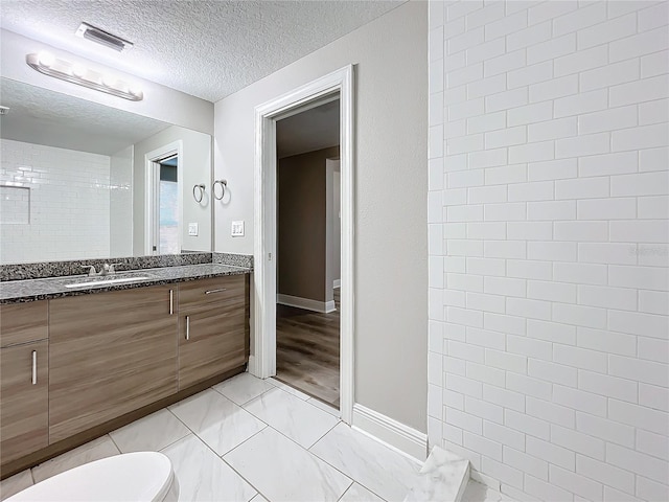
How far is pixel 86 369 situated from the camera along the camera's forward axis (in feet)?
5.25

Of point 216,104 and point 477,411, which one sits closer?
point 477,411

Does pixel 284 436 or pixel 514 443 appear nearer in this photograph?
pixel 514 443

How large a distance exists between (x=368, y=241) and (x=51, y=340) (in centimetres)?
168

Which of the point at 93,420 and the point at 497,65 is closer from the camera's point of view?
the point at 497,65

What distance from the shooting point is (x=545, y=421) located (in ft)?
3.86

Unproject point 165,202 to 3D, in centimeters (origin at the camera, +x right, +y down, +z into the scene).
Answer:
(-144, -42, 257)

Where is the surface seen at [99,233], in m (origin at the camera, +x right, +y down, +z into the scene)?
(-1.68, -0.12, 2.15)

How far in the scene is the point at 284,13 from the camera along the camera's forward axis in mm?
1619

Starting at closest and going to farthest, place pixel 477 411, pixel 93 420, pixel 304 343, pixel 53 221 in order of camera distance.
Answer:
pixel 477 411 < pixel 93 420 < pixel 53 221 < pixel 304 343

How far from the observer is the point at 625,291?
40.6 inches

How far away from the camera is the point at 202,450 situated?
160 cm

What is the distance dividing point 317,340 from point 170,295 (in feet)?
5.85

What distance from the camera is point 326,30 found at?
177 cm

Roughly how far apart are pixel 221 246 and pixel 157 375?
1162 millimetres

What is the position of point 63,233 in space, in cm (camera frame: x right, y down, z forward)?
(-179, -11, 199)

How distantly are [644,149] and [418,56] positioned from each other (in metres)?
1.02

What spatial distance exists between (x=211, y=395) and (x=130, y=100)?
2240mm

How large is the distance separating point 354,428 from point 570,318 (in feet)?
4.21

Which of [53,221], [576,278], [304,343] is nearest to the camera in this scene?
[576,278]

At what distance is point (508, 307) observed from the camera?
4.11 ft

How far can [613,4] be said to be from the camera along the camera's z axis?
40.6 inches

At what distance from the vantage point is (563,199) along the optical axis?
3.69 feet
